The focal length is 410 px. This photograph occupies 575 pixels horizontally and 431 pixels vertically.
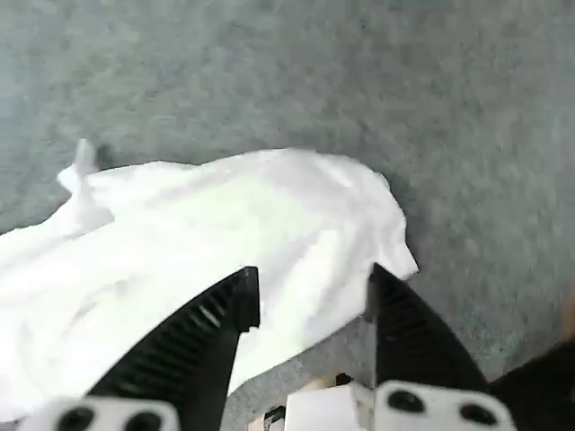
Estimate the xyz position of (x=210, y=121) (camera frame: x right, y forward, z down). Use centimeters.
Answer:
(-4.2, 25.5, -5.6)

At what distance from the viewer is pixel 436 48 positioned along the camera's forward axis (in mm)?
242

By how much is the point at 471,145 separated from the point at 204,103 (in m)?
0.16

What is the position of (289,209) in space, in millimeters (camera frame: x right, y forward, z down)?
(7, 247, -1)

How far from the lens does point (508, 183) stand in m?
0.25

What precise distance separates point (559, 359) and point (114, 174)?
30.0 centimetres

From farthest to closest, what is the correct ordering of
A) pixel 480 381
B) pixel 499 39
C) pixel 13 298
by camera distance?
pixel 13 298 → pixel 499 39 → pixel 480 381

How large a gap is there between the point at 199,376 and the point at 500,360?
23.8 cm

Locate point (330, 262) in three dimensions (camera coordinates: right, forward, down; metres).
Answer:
(0.032, 0.248, 0.031)

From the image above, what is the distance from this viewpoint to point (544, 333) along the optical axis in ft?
0.83

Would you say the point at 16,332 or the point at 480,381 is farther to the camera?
the point at 16,332

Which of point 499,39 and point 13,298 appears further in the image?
point 13,298

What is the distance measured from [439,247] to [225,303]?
181 mm

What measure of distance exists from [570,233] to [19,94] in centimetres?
35.4

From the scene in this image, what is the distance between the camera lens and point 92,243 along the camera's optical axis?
10.47 inches

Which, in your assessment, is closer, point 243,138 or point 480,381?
point 480,381

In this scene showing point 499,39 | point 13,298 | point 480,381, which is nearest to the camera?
point 480,381

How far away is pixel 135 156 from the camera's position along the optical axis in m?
0.26

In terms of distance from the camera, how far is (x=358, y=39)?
244mm

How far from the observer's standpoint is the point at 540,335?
25.5 cm

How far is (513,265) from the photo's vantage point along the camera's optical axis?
0.826ft

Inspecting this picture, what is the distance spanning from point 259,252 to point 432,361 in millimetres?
169

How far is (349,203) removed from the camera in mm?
245
